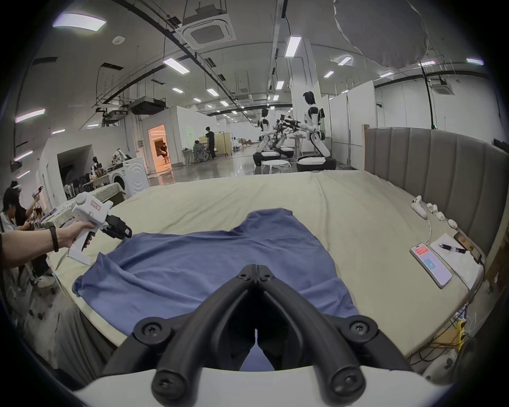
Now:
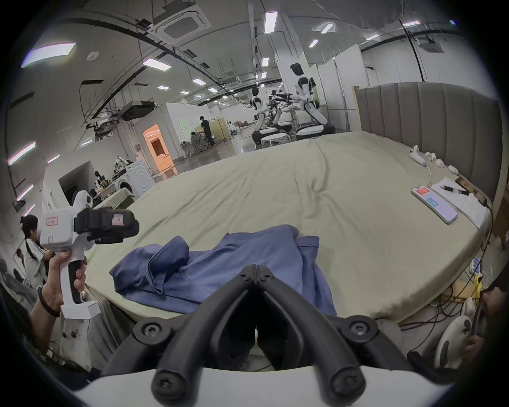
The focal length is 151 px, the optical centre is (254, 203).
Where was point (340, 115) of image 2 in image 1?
[343, 149]
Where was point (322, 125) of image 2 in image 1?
[324, 158]
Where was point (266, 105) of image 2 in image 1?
[272, 128]
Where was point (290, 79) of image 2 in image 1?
[301, 106]
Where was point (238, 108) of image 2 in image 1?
[245, 126]
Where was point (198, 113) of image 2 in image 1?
[205, 123]
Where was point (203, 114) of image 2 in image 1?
[210, 125]
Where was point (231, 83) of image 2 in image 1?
[243, 100]
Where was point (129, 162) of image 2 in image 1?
[127, 157]
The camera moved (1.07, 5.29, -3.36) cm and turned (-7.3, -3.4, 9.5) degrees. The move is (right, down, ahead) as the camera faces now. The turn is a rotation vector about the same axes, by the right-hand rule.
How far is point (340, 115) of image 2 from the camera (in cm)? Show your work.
In image 1: (343, 149)
Lens distortion: too large to triangulate
Estimated depth ≈ 282.0 cm
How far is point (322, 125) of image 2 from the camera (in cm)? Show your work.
In image 1: (324, 158)
Lens distortion: too large to triangulate
Estimated depth ≈ 222.0 cm
